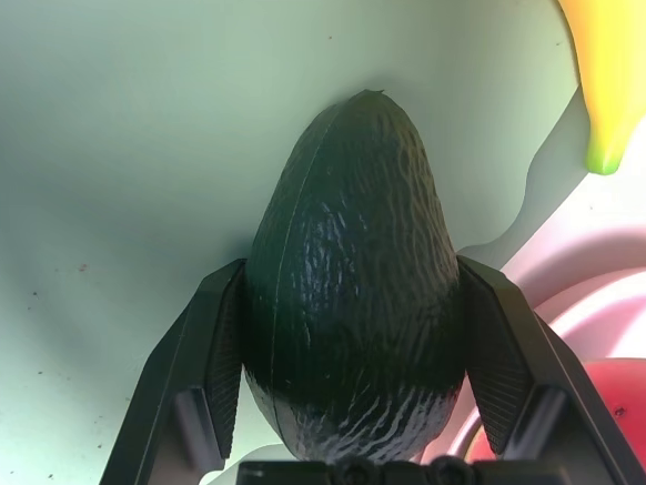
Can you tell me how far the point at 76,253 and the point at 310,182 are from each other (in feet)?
0.233

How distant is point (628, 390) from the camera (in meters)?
0.164

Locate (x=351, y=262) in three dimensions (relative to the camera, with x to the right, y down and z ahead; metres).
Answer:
(0.006, 0.004, 0.092)

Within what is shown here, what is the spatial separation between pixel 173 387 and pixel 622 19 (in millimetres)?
161

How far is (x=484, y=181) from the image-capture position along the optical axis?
0.520 feet

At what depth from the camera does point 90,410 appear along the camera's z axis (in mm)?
130

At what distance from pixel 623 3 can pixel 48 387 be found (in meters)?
0.204

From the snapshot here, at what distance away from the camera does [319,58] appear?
0.422 feet

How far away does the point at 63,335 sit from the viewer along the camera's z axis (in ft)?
0.403

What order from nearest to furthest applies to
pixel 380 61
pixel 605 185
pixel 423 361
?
pixel 423 361, pixel 380 61, pixel 605 185

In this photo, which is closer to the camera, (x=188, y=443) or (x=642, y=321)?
(x=188, y=443)

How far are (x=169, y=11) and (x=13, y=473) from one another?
0.141 m

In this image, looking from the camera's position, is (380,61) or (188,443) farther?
(380,61)

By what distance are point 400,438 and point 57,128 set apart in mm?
115

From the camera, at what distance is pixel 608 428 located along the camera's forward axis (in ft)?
0.235

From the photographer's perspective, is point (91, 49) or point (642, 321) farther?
point (642, 321)

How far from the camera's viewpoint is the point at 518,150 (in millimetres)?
160

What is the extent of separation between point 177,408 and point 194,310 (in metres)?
0.025

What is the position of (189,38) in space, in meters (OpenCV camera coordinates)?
(-0.036, -0.055, 0.116)

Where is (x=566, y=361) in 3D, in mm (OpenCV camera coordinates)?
(47, 23, 84)

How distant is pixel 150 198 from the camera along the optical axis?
12.2 cm

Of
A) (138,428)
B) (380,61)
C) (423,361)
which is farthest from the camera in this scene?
(380,61)

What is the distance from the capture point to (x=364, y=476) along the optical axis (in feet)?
0.199
